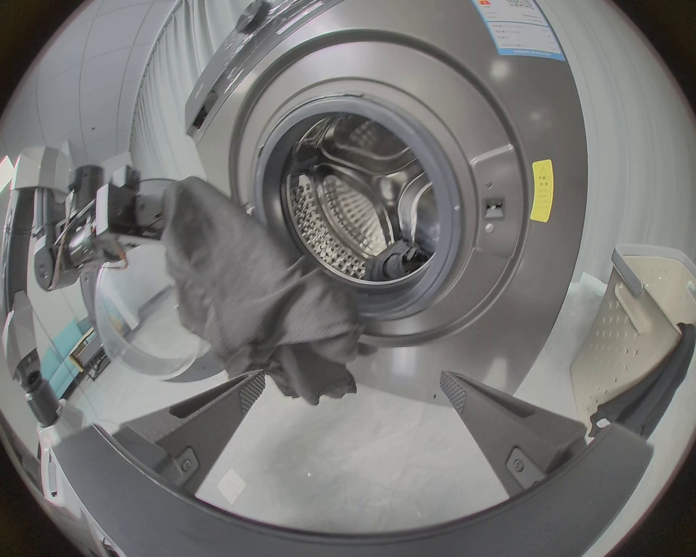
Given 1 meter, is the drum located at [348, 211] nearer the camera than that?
yes
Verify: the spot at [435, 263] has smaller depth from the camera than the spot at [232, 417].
no
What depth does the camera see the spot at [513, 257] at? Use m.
0.155
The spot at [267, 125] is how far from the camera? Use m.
0.210
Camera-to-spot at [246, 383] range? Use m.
0.080
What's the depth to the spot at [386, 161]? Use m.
0.412
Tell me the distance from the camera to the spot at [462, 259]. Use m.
0.190
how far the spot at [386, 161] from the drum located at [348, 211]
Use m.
0.191
